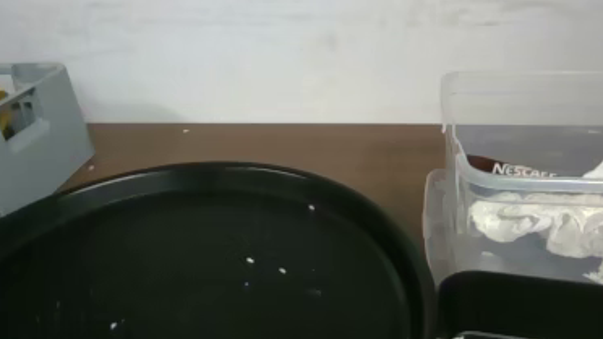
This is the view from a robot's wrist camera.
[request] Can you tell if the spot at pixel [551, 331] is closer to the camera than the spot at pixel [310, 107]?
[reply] Yes.
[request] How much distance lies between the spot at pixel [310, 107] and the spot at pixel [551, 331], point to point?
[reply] 39 cm.
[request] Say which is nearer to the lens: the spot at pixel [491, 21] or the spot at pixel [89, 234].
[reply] The spot at pixel [89, 234].
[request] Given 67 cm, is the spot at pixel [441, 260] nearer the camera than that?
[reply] Yes.
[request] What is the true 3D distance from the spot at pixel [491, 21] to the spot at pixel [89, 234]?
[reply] 45 cm.
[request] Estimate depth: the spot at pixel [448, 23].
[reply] 56 cm.
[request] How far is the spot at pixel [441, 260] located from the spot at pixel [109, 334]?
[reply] 23 cm.
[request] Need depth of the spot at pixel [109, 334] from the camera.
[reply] 34 cm.
